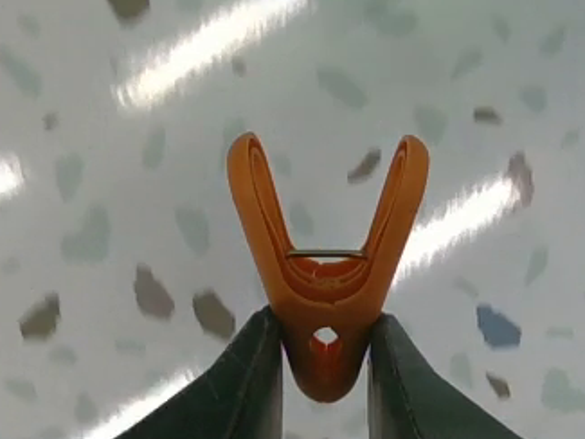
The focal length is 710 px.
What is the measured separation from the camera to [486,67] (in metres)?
0.240

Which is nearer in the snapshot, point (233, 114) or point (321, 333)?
point (321, 333)

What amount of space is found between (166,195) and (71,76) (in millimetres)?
49

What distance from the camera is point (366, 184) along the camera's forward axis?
24.7 cm

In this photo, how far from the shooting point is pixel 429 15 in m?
0.237

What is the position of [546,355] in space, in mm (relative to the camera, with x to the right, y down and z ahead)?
(96, 51, 260)

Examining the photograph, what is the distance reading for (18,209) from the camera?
24.7 centimetres

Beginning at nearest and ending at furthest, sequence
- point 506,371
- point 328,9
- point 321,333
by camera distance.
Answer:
1. point 321,333
2. point 328,9
3. point 506,371

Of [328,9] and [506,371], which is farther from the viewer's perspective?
[506,371]

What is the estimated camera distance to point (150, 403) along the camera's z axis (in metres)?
0.261

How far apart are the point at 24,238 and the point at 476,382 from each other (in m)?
0.171

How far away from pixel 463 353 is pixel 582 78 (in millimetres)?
107

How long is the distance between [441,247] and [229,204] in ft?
0.252

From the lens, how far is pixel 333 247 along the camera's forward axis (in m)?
0.251

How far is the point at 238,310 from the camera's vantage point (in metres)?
0.255

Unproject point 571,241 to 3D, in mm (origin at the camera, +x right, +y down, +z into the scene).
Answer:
(102, 8, 252)

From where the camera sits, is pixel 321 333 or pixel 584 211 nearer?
pixel 321 333

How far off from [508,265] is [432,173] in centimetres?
4.4

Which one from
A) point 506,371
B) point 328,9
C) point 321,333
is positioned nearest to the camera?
point 321,333

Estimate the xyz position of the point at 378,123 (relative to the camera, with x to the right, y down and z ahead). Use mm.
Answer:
(30, -33, 243)

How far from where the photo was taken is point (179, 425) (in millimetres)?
85

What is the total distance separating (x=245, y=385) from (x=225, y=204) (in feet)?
0.494

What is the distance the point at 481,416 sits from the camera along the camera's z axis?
8.7 cm
